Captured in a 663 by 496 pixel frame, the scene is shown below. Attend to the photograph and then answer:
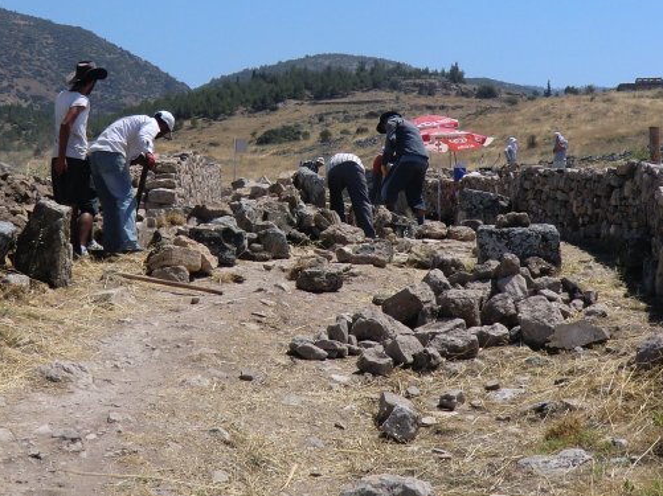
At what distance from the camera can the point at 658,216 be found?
10939mm

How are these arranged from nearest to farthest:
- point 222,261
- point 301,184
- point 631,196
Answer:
1. point 222,261
2. point 631,196
3. point 301,184

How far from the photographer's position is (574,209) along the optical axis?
51.1 ft

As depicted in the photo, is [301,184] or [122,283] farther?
[301,184]

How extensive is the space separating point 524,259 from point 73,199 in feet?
14.6

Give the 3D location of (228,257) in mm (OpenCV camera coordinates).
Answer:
(-1004, 87, 10956)

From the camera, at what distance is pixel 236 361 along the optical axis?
25.0 ft

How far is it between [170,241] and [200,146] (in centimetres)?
4623

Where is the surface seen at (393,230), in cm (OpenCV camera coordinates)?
(82, -23, 1488)

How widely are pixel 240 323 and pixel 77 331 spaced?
1.40 m

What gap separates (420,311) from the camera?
9.26 meters

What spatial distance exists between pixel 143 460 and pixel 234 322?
2947 mm

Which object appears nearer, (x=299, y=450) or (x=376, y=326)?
(x=299, y=450)

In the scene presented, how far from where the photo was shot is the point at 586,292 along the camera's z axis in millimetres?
10028

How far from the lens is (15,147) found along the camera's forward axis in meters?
46.9

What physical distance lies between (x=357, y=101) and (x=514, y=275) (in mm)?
60481

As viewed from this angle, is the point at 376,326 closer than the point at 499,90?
Yes

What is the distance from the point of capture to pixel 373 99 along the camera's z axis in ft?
230

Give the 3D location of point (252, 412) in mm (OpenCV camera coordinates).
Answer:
(-470, 965, 6715)

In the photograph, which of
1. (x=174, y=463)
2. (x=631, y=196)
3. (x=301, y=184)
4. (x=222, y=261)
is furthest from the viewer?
(x=301, y=184)

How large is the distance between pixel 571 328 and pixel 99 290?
142 inches

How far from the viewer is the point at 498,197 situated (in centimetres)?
1809

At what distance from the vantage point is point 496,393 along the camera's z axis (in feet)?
24.3
